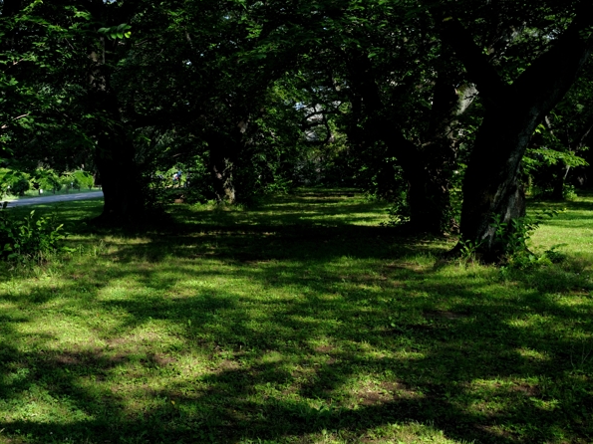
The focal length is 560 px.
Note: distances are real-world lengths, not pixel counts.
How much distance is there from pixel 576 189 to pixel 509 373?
28569 mm

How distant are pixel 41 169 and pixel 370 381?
20.7ft

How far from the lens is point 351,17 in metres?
9.62

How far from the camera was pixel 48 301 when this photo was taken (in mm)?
7710

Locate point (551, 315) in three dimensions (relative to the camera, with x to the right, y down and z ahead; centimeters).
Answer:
(318, 118, 737)

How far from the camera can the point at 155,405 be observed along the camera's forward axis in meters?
4.61

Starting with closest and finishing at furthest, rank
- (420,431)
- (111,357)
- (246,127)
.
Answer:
(420,431)
(111,357)
(246,127)

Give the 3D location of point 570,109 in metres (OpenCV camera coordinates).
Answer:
(6.41, -2.64, 14.13)

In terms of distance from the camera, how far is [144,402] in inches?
184

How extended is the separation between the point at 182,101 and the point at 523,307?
11.3 m

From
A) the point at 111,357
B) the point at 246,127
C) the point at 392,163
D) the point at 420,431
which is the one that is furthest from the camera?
the point at 246,127

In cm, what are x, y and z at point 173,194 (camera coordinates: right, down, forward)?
(-473, -104, 2126)

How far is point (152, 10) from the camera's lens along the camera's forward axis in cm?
1401

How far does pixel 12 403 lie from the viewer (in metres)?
4.53

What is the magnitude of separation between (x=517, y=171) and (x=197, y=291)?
584 cm

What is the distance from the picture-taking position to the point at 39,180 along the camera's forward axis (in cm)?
847

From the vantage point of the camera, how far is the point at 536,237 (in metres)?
14.1

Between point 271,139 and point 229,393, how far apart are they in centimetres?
2059

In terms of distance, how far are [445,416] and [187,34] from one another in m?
10.8

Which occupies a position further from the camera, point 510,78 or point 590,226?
point 590,226

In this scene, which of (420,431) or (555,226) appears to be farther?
(555,226)

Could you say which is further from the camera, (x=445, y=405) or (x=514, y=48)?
(x=514, y=48)

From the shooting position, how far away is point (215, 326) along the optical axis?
22.4 ft
